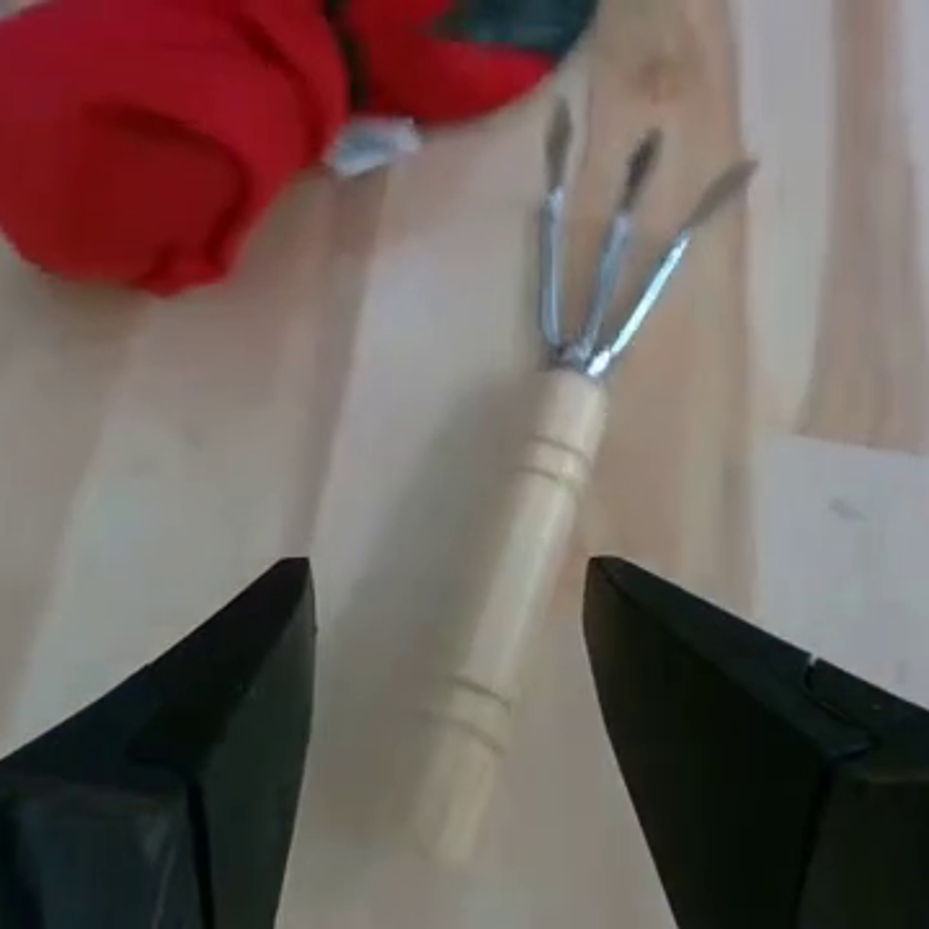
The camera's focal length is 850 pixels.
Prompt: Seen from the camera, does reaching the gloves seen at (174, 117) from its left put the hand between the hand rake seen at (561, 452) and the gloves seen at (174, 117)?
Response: no

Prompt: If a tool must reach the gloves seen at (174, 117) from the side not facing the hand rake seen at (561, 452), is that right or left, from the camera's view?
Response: left

